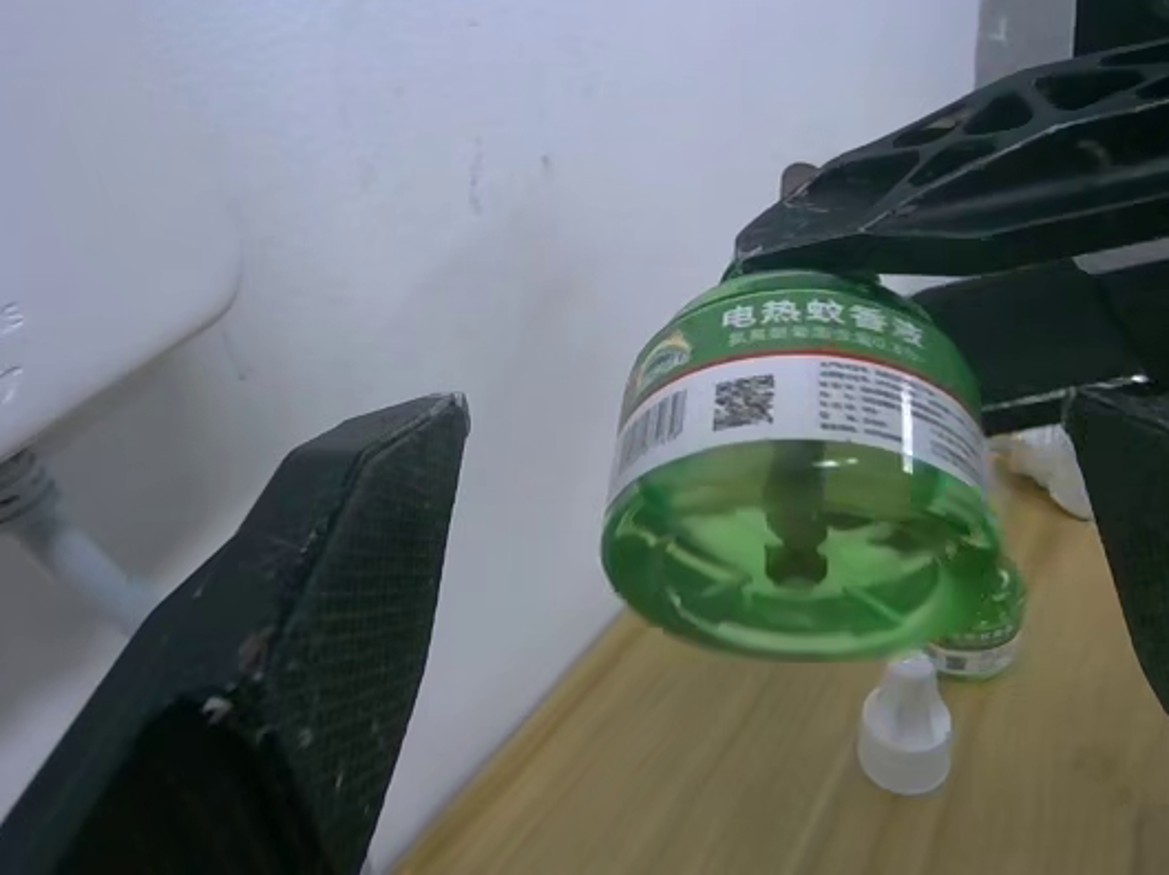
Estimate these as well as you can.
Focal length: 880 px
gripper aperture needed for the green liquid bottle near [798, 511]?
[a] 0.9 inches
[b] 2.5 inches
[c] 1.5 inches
c

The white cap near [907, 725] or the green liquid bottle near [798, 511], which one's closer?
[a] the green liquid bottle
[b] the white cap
a

